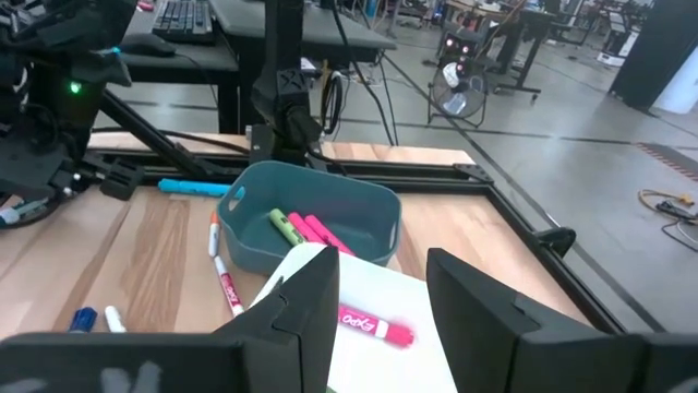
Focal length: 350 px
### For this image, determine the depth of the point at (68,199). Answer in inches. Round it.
18 inches.

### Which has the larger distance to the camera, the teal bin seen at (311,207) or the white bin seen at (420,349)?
The teal bin.

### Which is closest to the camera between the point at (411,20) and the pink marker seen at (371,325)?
The pink marker seen at (371,325).

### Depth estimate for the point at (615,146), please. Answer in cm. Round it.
375 centimetres.

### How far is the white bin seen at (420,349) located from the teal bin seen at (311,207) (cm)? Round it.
23 centimetres.

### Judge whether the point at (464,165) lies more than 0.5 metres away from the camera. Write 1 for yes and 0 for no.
1

